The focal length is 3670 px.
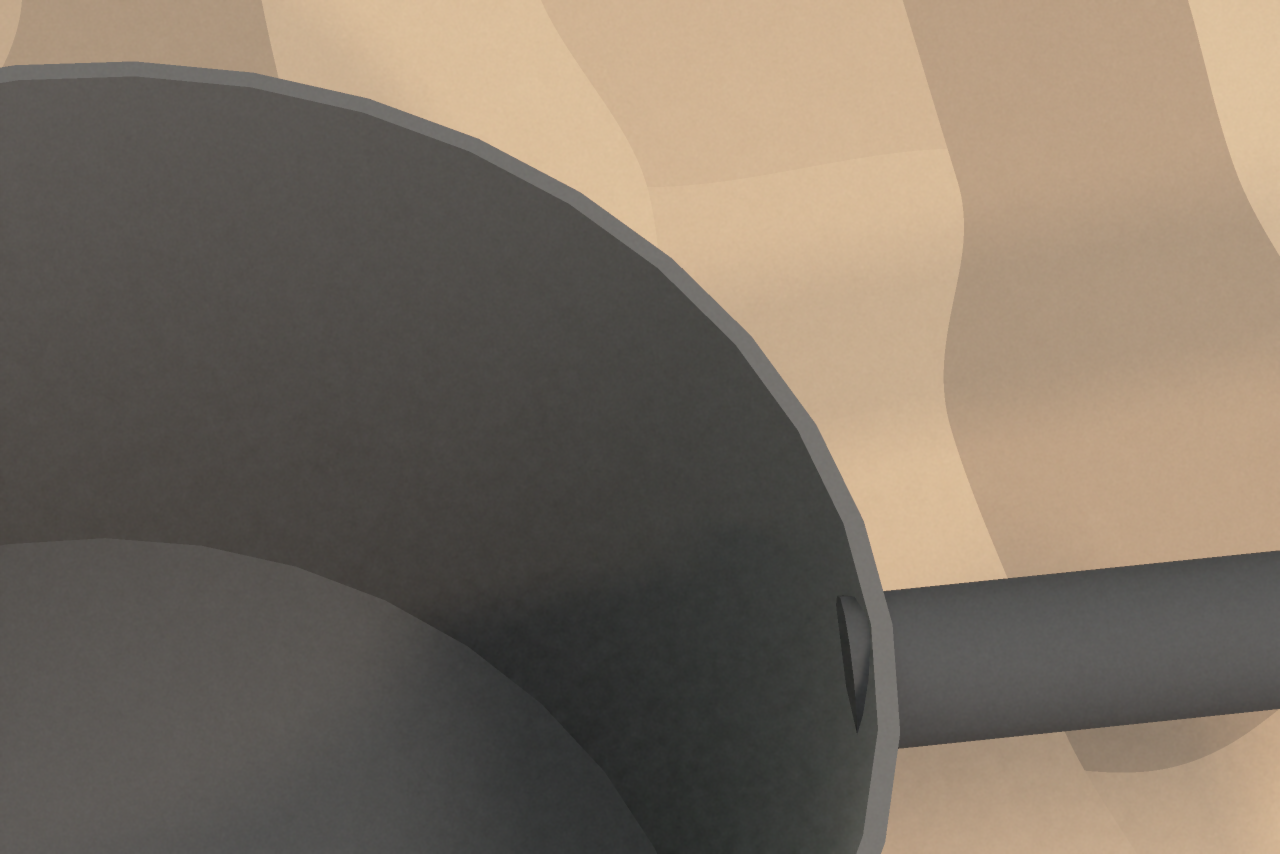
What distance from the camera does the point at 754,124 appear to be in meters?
0.710

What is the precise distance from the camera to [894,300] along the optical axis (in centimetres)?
68.8

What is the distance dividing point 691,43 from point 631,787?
0.180m

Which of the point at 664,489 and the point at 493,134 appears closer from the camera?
the point at 664,489

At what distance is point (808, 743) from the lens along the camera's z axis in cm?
52.6

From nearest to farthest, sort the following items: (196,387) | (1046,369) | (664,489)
(664,489) < (196,387) < (1046,369)

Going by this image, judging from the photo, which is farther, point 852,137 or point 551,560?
point 852,137

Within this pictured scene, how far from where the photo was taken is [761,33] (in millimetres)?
725

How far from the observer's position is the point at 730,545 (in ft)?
1.785

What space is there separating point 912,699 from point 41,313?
162 mm

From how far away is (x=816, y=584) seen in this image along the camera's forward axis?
0.519m

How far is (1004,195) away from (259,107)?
20.9 cm

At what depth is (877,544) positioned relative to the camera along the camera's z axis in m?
0.651

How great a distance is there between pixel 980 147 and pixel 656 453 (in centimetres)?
18.5

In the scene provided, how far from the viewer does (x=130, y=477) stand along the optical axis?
60.9cm

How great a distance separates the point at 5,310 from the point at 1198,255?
0.811 feet

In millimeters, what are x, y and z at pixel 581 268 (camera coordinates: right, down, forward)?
(-9, -23, 542)

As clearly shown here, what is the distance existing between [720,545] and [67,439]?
0.119m

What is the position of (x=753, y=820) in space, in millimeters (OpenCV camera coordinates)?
(17, 60, 555)

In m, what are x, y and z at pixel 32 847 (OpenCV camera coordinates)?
(-0.096, 0.067, 0.583)

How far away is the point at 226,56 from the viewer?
0.699 meters

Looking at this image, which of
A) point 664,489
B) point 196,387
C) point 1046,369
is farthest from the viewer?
point 1046,369
